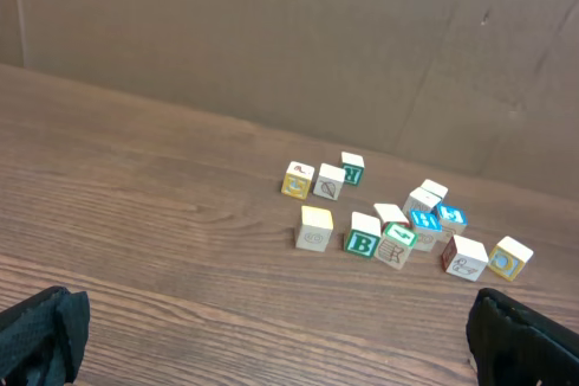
Consider two statements: the yellow cube at [300, 173] is to the right of the white cube at [463, 257], and the yellow cube at [300, 173] is to the left of the white cube at [463, 257]. Which statement fails, the second claim or the first claim? -> the first claim
From the camera's own point of view, is the white cube at [463, 257] toward its right or left? -> right
Would it be wrong to say the gripper is to the left of the yellow cube at [300, 173] in the wrist camera image? -> no
